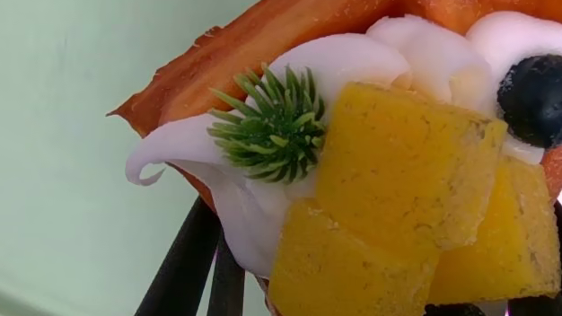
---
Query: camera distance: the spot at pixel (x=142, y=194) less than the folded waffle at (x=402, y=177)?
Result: Nope.
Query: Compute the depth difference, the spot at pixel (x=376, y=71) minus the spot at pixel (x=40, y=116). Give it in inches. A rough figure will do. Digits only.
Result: -8
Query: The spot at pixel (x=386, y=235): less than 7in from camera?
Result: Yep.
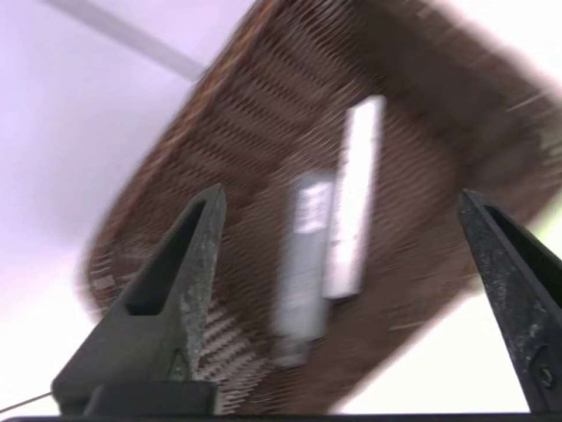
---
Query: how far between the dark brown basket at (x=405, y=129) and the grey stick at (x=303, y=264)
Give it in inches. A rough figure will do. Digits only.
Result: 5
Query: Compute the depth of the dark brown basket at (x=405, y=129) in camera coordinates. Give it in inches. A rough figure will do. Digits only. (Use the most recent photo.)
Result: 11
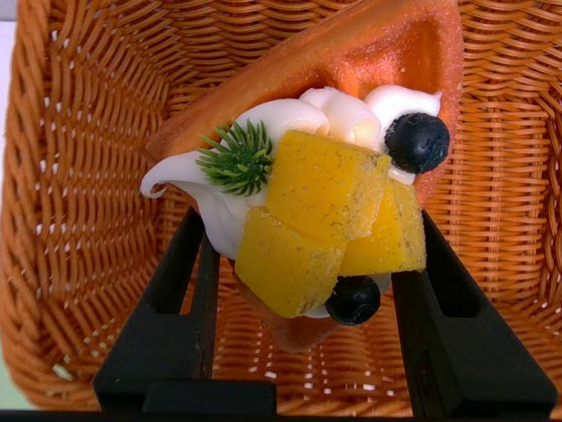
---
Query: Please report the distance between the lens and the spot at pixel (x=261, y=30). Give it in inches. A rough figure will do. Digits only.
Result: 7
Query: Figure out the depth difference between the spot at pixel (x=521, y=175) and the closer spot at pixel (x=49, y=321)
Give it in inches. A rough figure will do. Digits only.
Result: 3
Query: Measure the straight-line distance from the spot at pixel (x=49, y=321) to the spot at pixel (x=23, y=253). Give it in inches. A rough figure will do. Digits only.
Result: 1
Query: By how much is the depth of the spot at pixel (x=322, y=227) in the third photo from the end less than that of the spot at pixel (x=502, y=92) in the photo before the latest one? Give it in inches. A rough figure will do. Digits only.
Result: 4
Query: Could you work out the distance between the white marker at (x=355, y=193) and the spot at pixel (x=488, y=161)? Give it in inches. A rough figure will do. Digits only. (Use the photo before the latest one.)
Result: 4
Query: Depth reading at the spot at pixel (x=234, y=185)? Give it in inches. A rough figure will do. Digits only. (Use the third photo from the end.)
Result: 4
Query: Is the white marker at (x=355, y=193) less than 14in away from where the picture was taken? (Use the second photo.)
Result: Yep.
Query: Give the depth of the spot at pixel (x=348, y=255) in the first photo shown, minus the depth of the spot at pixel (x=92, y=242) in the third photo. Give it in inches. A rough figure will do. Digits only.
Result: -4
